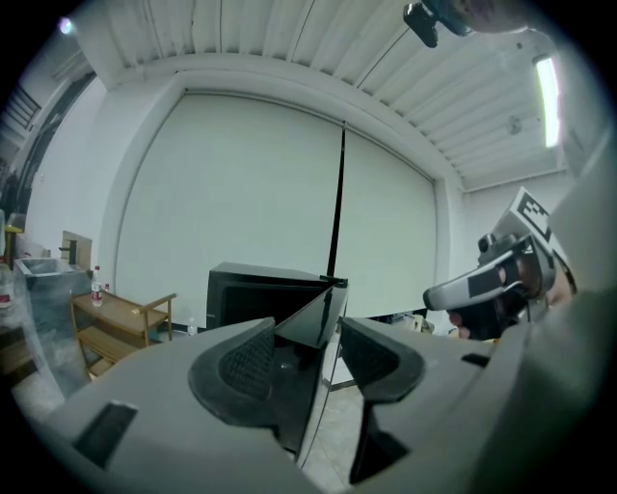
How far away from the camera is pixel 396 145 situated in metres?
1.45

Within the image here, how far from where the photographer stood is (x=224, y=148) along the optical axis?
957mm

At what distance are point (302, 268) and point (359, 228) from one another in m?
0.64

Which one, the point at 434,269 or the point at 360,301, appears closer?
the point at 360,301

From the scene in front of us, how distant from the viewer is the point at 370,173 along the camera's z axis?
4.571 feet

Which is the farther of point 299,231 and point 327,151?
point 327,151

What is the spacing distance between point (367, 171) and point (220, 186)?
1406 mm

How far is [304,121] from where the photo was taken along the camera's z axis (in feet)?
3.92

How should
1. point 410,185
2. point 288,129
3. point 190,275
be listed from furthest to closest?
point 410,185 > point 288,129 > point 190,275

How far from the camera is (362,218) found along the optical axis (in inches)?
51.80

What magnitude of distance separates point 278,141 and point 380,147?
49.58 inches

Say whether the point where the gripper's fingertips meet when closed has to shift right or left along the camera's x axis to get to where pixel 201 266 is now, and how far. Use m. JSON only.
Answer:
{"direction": "left", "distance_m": 0.763}

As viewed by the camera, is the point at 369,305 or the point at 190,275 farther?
the point at 369,305

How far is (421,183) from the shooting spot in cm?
175.0

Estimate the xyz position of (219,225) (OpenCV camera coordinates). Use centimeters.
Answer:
(-63.4, -15.3, 94.5)

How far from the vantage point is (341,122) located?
1289mm

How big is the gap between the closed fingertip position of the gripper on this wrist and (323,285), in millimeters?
330

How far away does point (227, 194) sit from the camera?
3.173ft

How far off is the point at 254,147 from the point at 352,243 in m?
1.19

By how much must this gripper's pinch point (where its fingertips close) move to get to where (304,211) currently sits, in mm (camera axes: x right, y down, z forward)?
(-38, -336, 1047)

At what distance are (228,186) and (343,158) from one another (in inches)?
42.75

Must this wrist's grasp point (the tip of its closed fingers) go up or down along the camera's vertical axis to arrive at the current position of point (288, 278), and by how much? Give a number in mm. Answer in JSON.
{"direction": "down", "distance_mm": 34}

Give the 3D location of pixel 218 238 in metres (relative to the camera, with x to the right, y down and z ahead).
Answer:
(-0.636, -0.056, 0.941)

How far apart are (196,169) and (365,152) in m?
1.66

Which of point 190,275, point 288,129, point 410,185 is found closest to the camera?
point 190,275

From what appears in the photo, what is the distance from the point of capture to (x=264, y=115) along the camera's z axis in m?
1.07

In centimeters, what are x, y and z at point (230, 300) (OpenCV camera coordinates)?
(-19.8, 13.9, 33.8)
